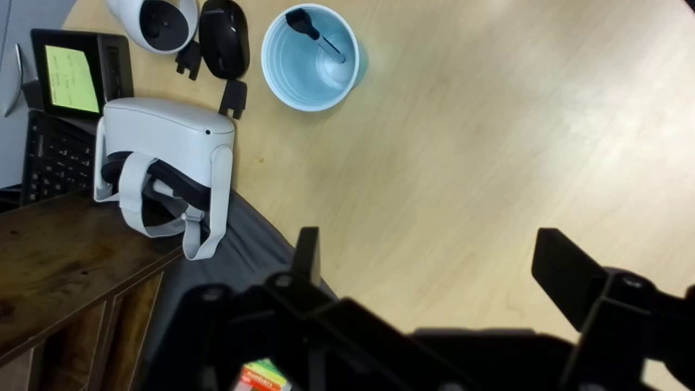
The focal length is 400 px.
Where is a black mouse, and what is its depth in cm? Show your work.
Pixel: (223, 29)
Endpoints: (199, 41), (247, 38)
Size in pixels = sqrt((247 - 199)^2 + (41 - 38)^2) = 48 px
True size ≈ 6.0 cm
Depth = focal length * true size / size in pixels = 400 * 6.0 / 48 = 50.0 cm
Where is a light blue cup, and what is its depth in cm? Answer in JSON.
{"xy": [310, 82], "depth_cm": 45.5}
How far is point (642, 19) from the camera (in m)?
0.40
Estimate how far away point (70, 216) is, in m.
0.52
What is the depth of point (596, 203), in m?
0.46
